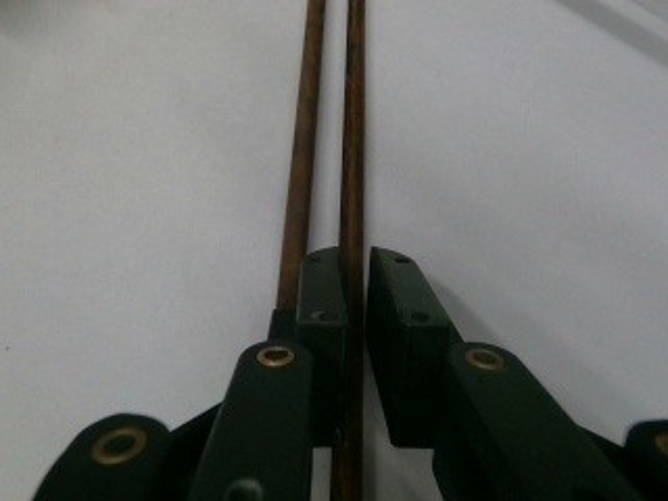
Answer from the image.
Is distance camera to the surface at (x=387, y=82) smaller than 30 cm? (yes/no) -> Yes.
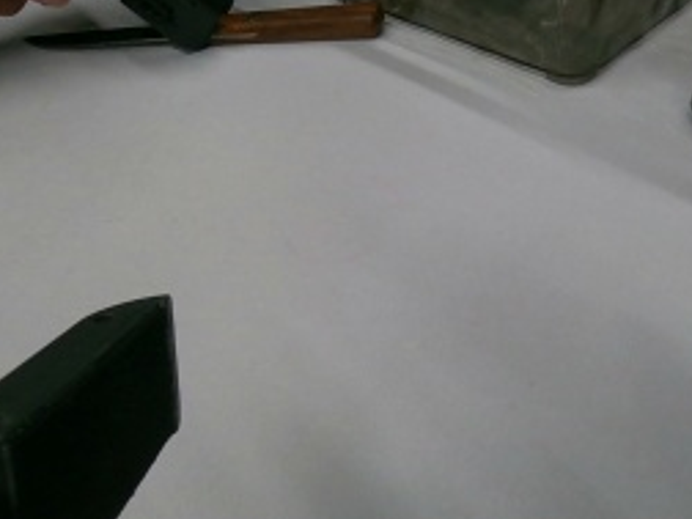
Is distance camera to the surface at (x=270, y=303) smaller than 10 cm? (yes/no) -> No.
